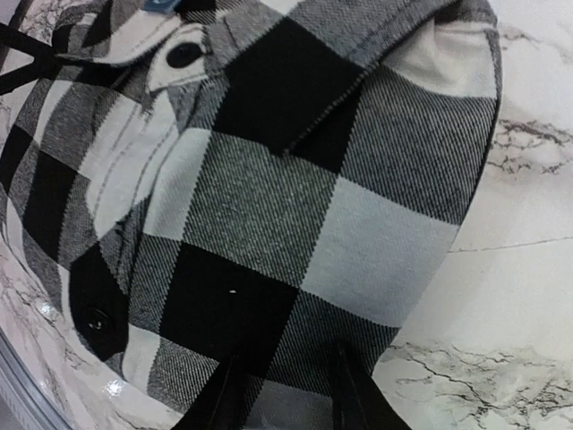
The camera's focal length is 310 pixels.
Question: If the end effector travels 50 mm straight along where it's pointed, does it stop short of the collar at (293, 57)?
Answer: no

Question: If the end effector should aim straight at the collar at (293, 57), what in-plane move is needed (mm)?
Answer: right by 3 mm, then up by 92 mm

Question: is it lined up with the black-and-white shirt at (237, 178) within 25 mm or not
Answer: no

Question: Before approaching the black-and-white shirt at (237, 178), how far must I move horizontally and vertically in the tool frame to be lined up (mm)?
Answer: left by 13 mm, then up by 59 mm

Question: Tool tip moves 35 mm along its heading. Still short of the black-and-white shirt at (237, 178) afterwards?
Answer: no

